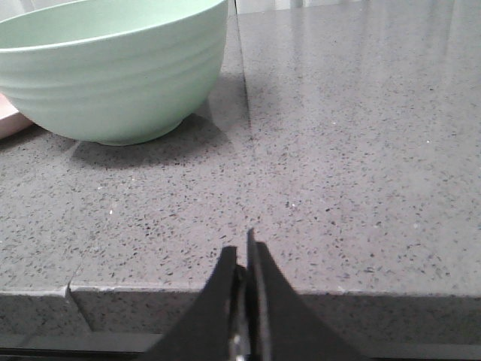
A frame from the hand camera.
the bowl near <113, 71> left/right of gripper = left
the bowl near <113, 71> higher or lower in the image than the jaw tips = higher
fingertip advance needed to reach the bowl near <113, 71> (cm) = 14
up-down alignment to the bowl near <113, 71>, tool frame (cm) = up 5
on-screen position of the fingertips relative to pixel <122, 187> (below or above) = below
